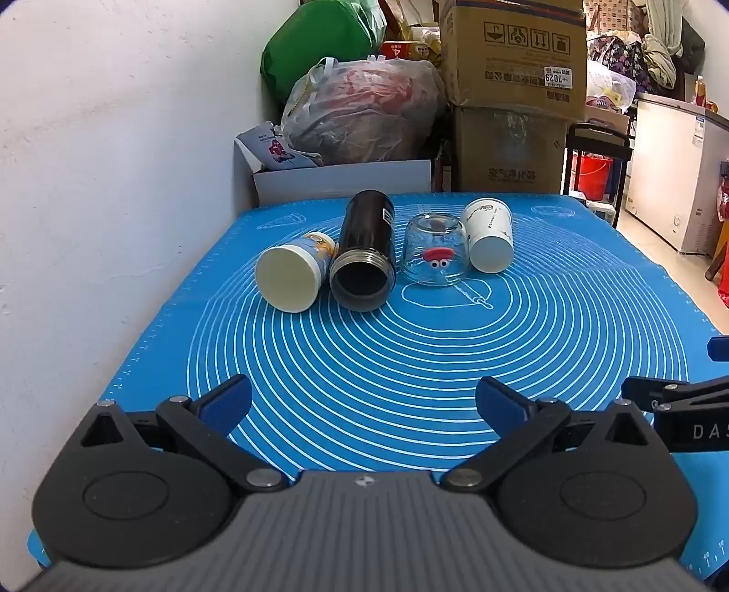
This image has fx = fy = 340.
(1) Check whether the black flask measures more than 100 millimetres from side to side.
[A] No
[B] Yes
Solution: A
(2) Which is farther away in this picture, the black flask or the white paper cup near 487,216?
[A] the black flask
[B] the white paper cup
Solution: B
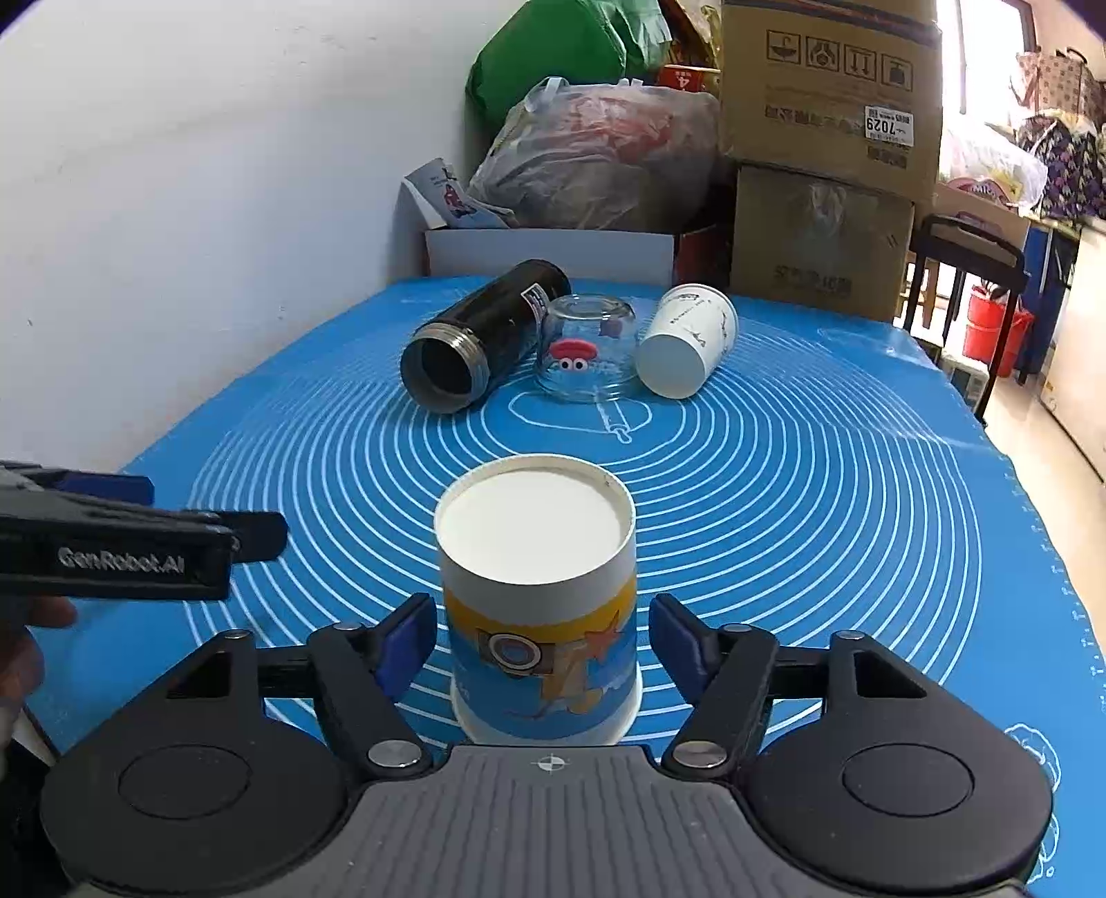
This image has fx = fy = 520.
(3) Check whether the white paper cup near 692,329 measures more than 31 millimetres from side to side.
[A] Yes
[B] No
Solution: A
